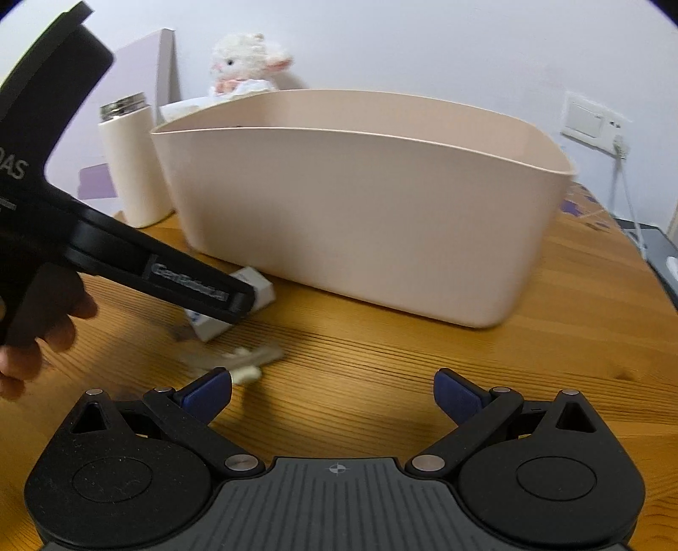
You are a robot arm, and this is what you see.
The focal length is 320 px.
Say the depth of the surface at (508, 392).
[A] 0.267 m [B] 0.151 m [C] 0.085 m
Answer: C
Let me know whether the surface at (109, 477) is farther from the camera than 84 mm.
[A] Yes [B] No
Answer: B
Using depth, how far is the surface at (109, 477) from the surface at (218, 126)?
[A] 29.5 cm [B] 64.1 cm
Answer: A
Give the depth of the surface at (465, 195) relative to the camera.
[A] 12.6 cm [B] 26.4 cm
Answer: A
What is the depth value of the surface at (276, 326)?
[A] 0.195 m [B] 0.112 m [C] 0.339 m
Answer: A
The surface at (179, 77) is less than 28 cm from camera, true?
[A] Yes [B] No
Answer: B
